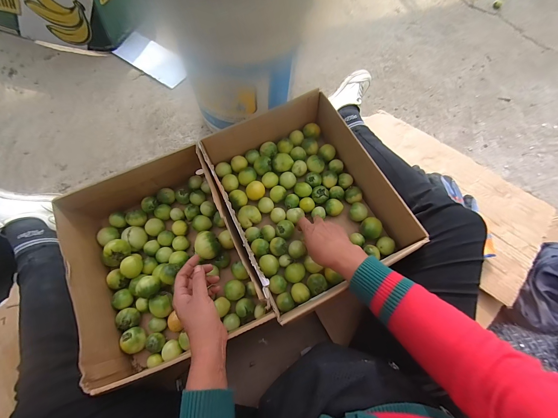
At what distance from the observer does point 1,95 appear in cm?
77.6

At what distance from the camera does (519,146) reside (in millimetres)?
781

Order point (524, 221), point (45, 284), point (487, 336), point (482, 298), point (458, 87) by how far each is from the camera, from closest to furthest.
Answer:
point (487, 336) → point (45, 284) → point (482, 298) → point (524, 221) → point (458, 87)

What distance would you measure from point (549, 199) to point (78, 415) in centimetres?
112.0

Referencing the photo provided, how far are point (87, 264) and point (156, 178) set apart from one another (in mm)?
191

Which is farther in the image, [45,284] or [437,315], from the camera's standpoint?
[45,284]

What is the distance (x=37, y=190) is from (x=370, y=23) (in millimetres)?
1258

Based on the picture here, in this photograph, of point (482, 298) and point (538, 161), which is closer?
point (482, 298)

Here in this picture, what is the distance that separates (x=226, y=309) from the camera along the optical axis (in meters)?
0.45

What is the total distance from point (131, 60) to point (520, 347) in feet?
4.23

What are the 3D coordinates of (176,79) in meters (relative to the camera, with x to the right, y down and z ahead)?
(-0.338, -0.427, 0.830)

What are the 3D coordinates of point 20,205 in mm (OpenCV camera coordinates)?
(-530, -7, 517)

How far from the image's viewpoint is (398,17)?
103.0 cm

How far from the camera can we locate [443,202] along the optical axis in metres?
0.44

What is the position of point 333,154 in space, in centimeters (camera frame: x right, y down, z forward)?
(11.8, -11.9, 54.8)

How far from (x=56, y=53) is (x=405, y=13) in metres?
1.32

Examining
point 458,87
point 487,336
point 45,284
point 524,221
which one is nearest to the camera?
point 487,336

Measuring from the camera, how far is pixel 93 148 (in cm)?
70.5

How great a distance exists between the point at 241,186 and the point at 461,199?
0.47m

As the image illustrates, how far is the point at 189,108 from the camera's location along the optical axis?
78.3 cm

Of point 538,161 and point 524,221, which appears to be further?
point 538,161

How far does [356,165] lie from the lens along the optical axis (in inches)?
19.99

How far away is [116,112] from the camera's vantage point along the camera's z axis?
76.1 cm
